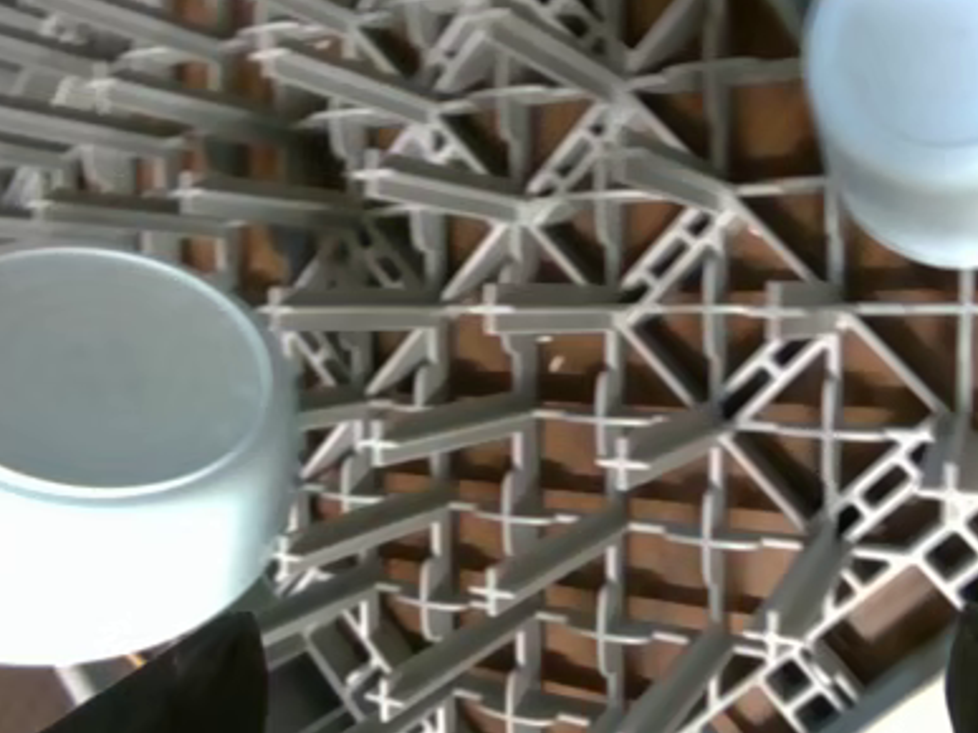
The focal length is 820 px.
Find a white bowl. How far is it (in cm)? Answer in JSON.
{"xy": [54, 456], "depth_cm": 18.5}
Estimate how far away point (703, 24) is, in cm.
26.7
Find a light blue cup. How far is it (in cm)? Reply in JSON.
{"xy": [976, 79], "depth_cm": 14.7}
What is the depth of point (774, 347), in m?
0.258
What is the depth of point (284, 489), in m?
0.226
